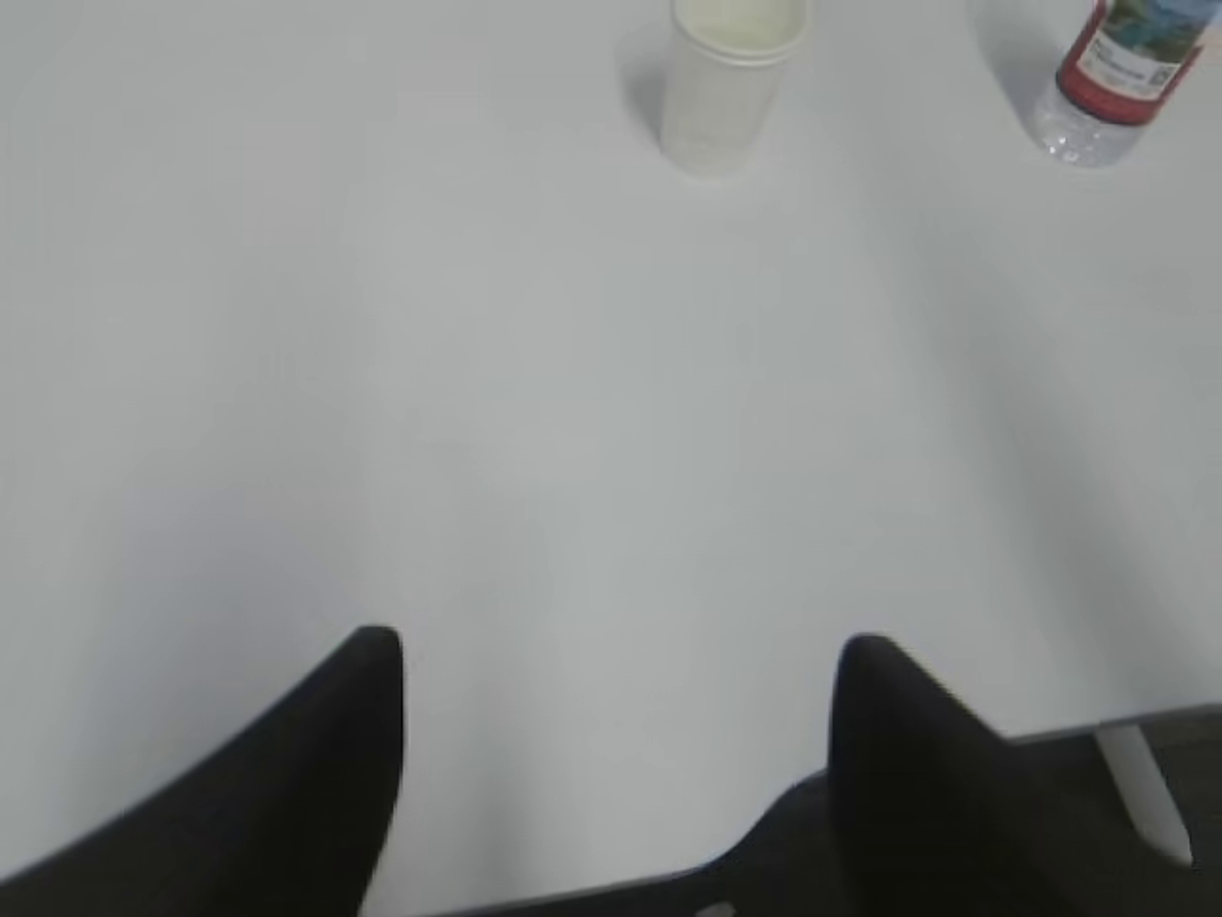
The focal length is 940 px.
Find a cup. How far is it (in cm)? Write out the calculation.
Position in the image: (726, 81)
Opposite edges: (665, 78), (775, 90)
Span in pixels = sqrt((775 - 665)**2 + (90 - 78)**2) = 111 px
Real span ~ 6.0 cm
Depth = focal length * real span / span in pixels = 940 * 6.0 / 111 = 50.8 cm
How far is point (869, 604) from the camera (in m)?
0.395
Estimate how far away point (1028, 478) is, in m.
0.440
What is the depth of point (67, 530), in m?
0.374
